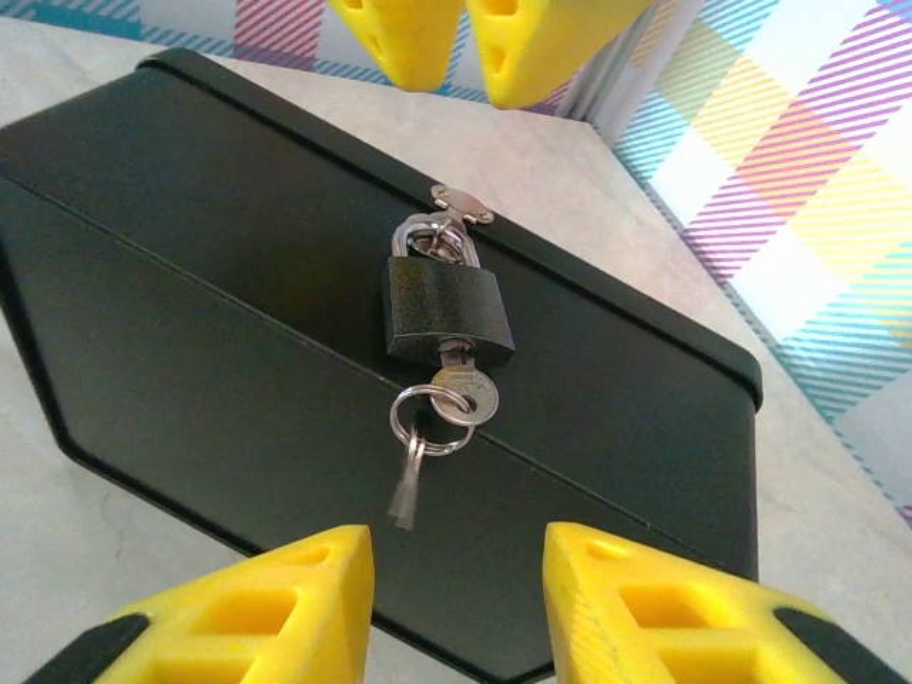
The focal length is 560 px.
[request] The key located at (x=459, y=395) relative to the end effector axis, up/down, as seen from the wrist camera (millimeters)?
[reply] 3 millimetres up
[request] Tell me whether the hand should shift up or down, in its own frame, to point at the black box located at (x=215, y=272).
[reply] up
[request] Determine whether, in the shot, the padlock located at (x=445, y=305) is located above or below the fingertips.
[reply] above
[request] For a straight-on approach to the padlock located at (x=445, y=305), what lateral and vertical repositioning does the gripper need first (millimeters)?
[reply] 3 millimetres left and 19 millimetres up
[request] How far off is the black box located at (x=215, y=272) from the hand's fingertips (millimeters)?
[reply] 94 millimetres
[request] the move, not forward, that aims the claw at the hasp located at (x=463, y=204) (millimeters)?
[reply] 3 millimetres right and 32 millimetres up
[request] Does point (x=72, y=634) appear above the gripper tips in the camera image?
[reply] no
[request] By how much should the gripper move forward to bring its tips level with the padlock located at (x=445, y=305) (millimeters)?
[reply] 61 millimetres
